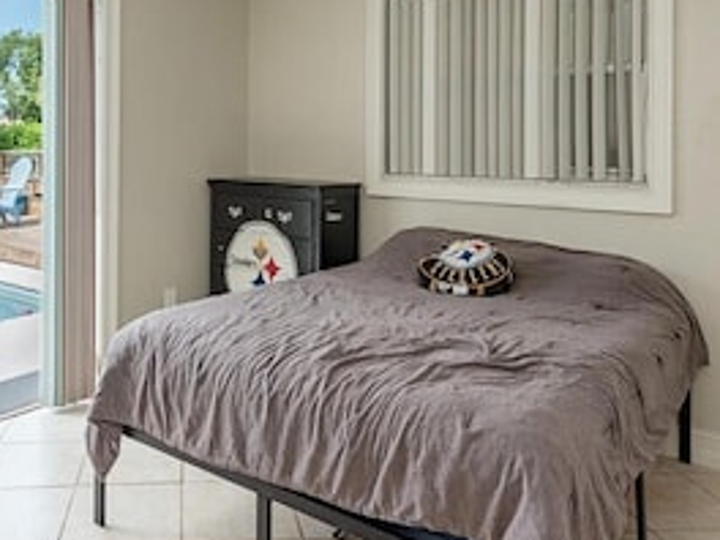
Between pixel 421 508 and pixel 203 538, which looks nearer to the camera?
pixel 421 508

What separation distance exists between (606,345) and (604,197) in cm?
115

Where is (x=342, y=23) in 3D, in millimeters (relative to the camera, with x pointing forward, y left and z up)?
(3861, 101, 1331)

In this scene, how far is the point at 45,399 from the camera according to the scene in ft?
11.3

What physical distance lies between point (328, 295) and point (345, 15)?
1750 millimetres

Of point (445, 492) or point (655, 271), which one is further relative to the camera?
point (655, 271)

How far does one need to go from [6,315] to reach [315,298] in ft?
8.84

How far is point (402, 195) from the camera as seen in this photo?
12.5 feet

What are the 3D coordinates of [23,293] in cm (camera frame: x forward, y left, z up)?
(437, 209, -15)

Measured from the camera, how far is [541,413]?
180 cm

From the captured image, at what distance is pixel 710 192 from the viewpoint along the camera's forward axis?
124 inches

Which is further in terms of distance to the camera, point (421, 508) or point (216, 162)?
point (216, 162)

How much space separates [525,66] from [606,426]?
1947 millimetres

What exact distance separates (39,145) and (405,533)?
2.45 m

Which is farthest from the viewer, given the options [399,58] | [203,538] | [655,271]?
[399,58]

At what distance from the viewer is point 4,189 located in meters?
3.51

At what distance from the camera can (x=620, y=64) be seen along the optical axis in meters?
3.22

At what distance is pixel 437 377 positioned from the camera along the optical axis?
203 cm

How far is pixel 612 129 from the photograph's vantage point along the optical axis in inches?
129

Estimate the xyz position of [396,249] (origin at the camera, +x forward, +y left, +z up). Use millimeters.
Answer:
(3494, -144, 114)

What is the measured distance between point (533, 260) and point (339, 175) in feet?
3.94

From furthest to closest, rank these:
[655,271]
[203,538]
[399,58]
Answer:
1. [399,58]
2. [655,271]
3. [203,538]

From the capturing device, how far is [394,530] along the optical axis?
1.91 meters
